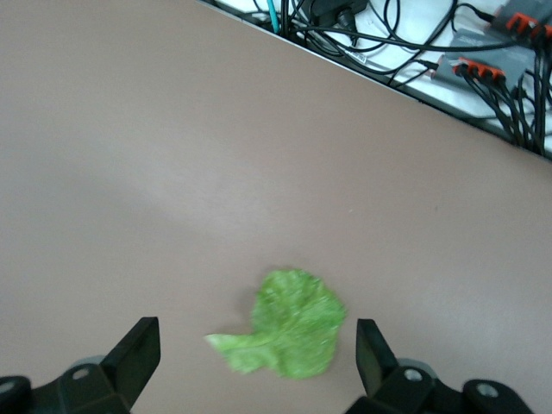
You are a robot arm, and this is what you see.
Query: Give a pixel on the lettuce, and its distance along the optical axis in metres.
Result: x=288, y=331, 0.408 m
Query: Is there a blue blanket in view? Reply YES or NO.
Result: NO
